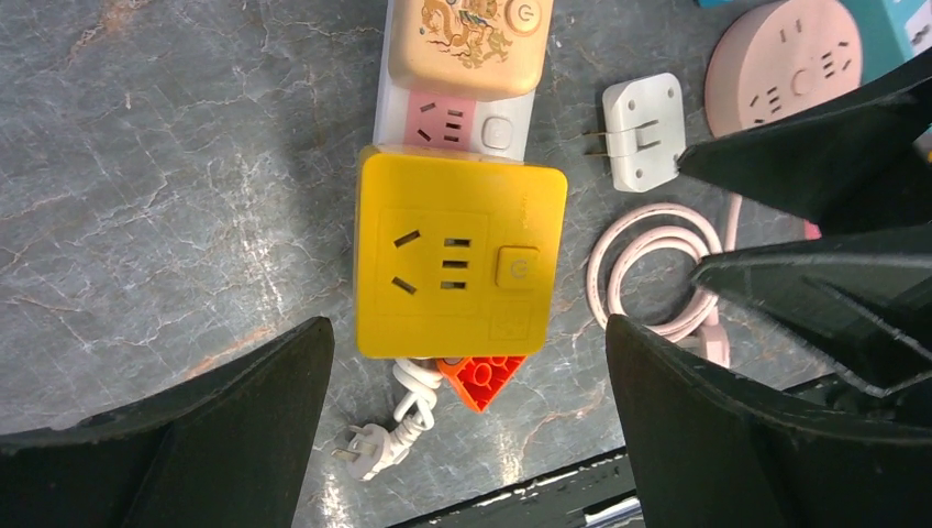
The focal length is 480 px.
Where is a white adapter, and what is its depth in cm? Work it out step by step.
Position in the image: (645, 121)
Opposite edges: (640, 79), (650, 188)
Size in the image = √((650 - 640)² + (188 - 79)²) = 109 px
Physical size ≈ 6.4 cm
Distance from the camera = focal length · physical size / size in the image = 480 · 6.4 / 109 = 28.2 cm
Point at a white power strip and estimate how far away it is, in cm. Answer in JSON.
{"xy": [502, 116], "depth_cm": 24.7}
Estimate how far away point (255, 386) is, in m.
0.094
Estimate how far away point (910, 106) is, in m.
0.184
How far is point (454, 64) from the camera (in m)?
0.177
